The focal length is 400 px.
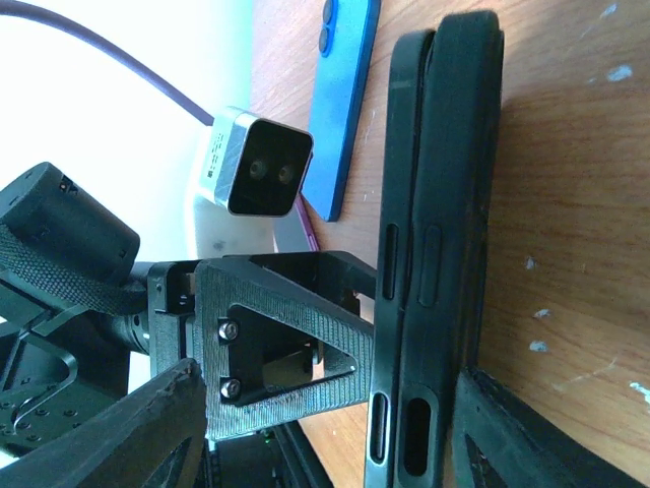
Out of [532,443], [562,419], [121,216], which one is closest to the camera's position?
[532,443]

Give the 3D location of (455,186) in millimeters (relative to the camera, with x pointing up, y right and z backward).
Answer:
(13, 30, -92)

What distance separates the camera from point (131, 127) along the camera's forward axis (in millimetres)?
585

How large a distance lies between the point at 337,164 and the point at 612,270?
178mm

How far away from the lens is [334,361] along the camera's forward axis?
0.610ft

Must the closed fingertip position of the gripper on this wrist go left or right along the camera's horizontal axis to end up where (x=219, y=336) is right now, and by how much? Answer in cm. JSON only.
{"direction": "left", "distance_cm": 3.9}

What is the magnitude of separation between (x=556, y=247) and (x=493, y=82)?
6.0cm

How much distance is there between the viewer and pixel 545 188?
12.6 cm

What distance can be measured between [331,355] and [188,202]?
98 millimetres

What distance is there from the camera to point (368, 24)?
0.22 meters

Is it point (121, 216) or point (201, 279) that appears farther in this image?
point (121, 216)

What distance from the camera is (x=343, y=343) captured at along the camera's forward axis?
0.13m

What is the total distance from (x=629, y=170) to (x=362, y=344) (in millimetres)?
87

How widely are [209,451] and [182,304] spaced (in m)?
0.29

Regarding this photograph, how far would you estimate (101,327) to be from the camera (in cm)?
22.8

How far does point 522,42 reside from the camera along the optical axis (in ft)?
0.44

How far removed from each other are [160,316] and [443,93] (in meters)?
0.13

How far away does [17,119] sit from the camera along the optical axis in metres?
0.53

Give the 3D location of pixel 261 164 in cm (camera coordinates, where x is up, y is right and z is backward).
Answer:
(3.3, -2.7, -17.0)

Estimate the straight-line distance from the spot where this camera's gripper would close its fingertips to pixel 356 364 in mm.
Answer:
31

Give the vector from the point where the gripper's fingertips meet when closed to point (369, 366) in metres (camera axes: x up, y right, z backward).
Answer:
(-0.006, 0.012, -0.027)

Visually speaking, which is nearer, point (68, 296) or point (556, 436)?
point (556, 436)

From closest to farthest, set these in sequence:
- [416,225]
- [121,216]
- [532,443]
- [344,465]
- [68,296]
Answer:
1. [532,443]
2. [416,225]
3. [68,296]
4. [344,465]
5. [121,216]

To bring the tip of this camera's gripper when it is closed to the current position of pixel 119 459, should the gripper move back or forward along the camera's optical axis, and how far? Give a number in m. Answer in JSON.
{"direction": "back", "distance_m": 0.036}

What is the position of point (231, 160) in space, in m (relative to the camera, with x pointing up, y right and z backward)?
(0.034, -0.038, -0.163)

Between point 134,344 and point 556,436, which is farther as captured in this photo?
point 134,344

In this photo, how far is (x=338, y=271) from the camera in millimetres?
196
